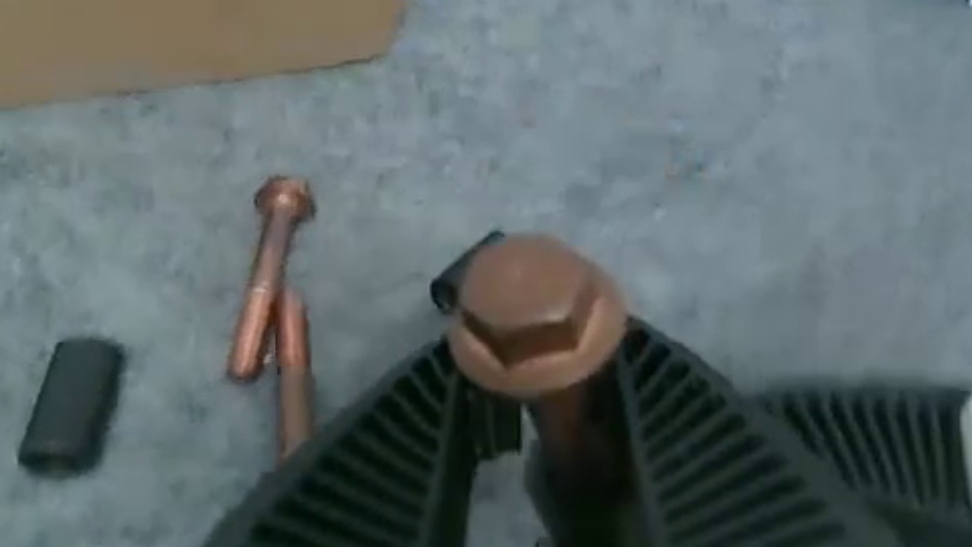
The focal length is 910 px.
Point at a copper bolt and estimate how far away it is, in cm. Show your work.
Location: (286, 201)
Edge pixels: (256, 376), (289, 179)
Apparent size = sqrt((289 - 256)**2 + (376 - 179)**2) = 200 px
True size ~ 7.0 cm
Distance from the camera = focal length * true size / apparent size = 910 * 7.0 / 200 = 31.9 cm
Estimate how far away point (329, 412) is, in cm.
29.0
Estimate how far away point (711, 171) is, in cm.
43.4
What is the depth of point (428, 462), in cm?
9.8
